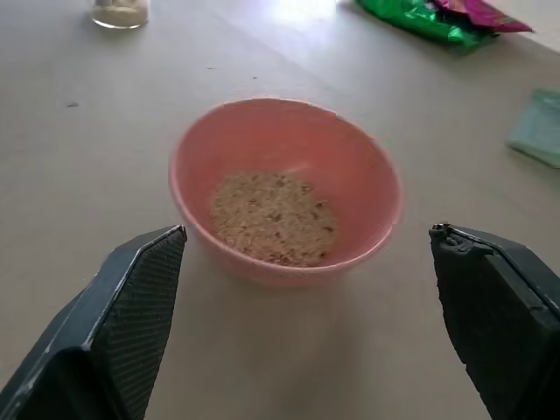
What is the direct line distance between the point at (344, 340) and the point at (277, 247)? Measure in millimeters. Estimated: 65 millimeters.
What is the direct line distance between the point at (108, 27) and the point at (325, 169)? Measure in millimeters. Estimated: 289 millimeters.
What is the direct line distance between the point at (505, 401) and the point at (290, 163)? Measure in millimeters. Estimated: 196 millimeters.
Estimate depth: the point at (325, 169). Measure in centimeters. It's 24 centimeters away.
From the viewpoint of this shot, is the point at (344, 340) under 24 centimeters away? yes
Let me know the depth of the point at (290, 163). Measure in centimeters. Looks like 25 centimeters.
